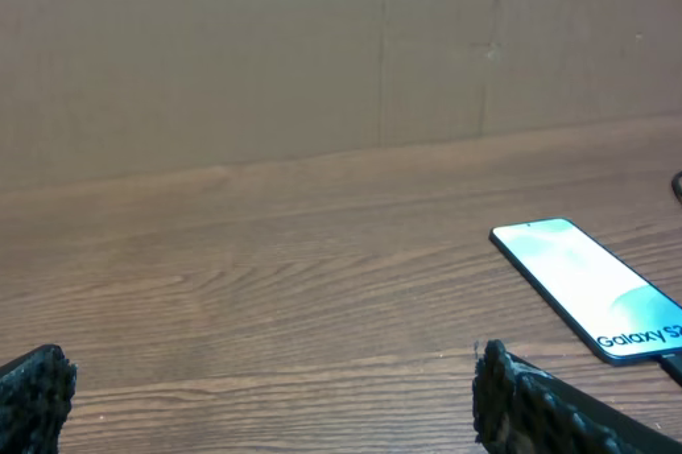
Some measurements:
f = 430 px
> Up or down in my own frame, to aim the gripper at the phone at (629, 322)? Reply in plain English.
Go down.
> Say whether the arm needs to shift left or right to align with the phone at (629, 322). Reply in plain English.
It's right for the phone.
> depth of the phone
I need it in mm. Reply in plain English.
That's 291 mm.
